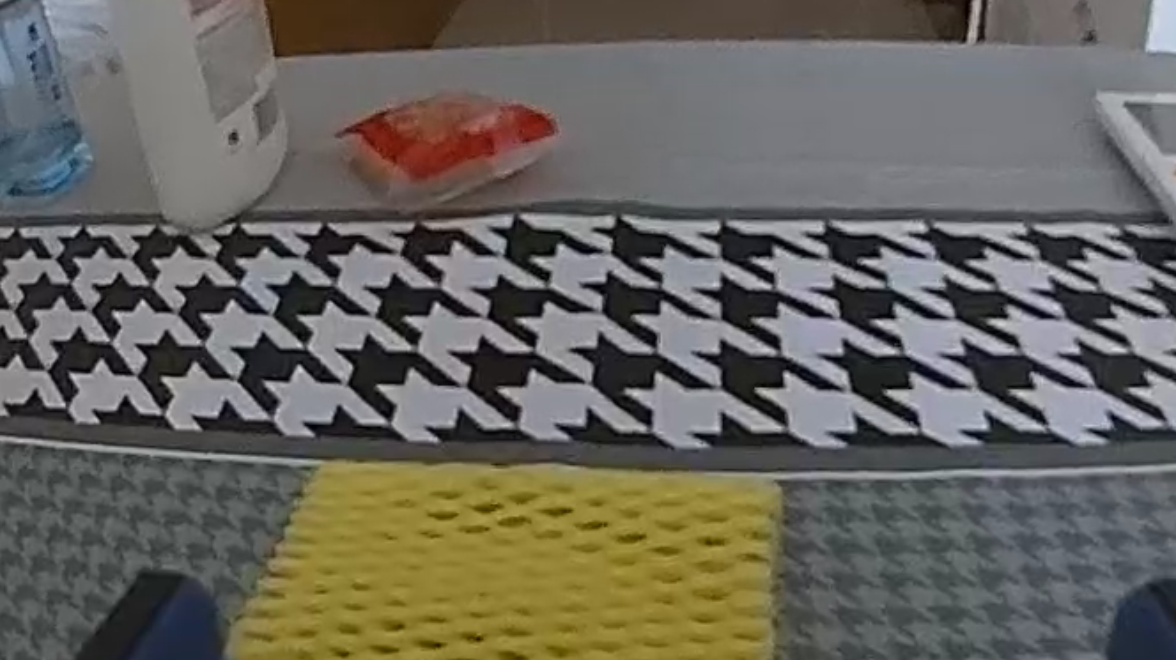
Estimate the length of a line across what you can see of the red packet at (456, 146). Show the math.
True span: about 8.3 cm
Opposite edges: (348, 168), (557, 126)
Span in pixels = sqrt((557 - 348)^2 + (168 - 126)^2) = 213 px
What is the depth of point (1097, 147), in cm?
42.0
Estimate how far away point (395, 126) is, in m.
0.402
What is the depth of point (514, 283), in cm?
34.8
